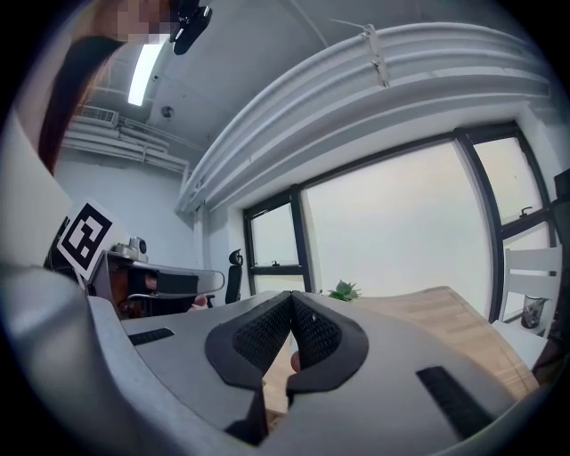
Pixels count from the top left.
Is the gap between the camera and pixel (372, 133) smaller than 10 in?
no

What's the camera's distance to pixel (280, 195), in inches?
60.8 in

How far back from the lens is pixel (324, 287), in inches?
48.5 in

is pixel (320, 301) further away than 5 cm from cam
yes

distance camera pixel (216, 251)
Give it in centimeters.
185.6 cm

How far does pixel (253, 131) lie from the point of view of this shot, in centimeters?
96.0 cm

